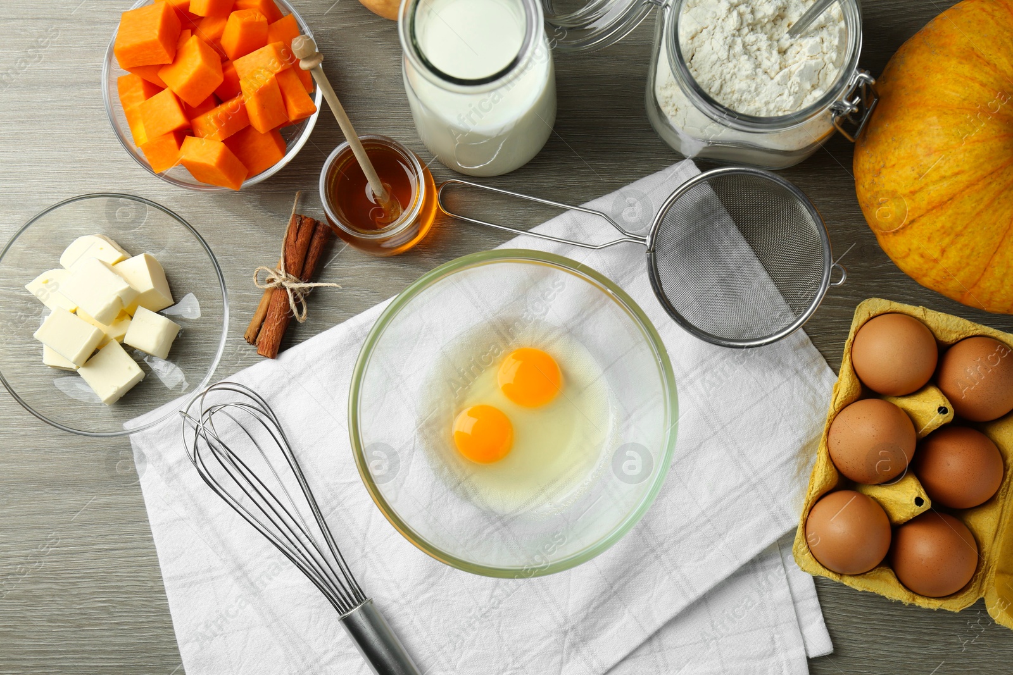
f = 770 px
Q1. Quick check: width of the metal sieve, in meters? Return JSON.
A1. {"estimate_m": 0.097}

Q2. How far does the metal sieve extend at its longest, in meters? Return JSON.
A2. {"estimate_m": 0.227}

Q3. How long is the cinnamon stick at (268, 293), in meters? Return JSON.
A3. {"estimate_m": 0.086}

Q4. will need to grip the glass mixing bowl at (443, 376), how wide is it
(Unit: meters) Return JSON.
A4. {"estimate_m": 0.169}

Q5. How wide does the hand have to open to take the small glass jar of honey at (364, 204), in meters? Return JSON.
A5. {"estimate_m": 0.061}

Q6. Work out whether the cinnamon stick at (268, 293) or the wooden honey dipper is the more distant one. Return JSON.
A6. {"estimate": "cinnamon stick"}

